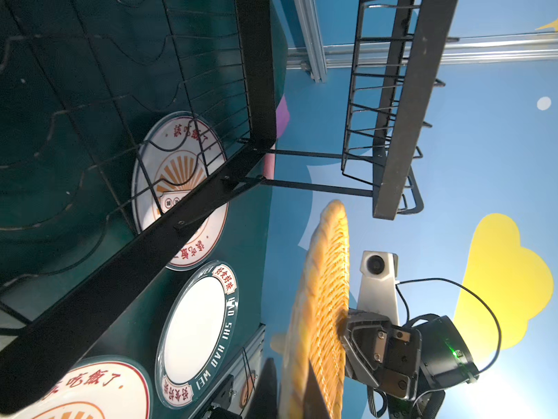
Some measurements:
Question: Is it the case that the point at (43, 260) is closer to the camera than the point at (429, 323)?
A) Yes
B) No
Answer: A)

Question: From the point at (175, 154), how far is the point at (429, 323)?
A) 0.116 meters
B) 0.065 meters
C) 0.364 meters
D) 0.205 meters
Answer: C)

Question: What's the distance to the point at (439, 267) from the camera position?
A) 0.575 meters
B) 0.948 meters
Answer: A)

Question: What's the camera depth reading for the point at (175, 154)?
A) 0.196 meters
B) 0.276 meters
Answer: B)

